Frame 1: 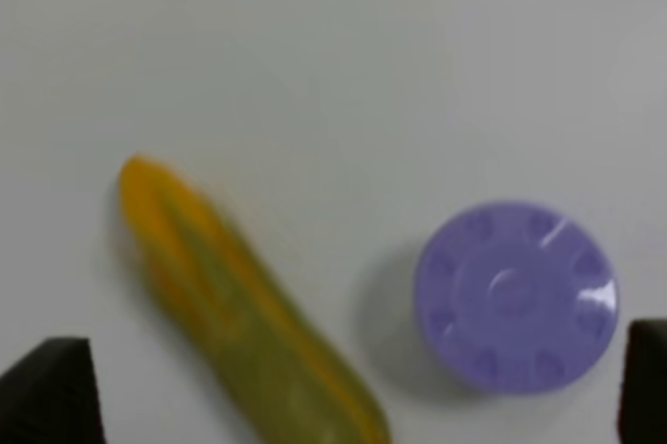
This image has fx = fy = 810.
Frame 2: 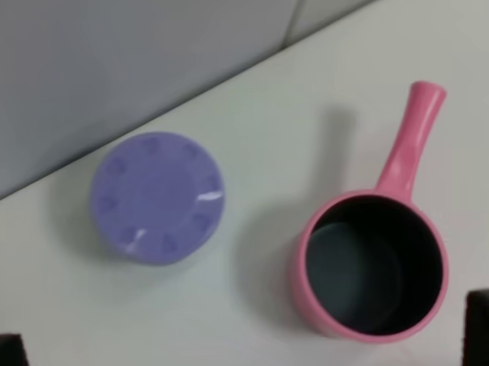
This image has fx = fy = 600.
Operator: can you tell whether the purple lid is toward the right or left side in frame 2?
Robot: left
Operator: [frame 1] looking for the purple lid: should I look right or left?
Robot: right
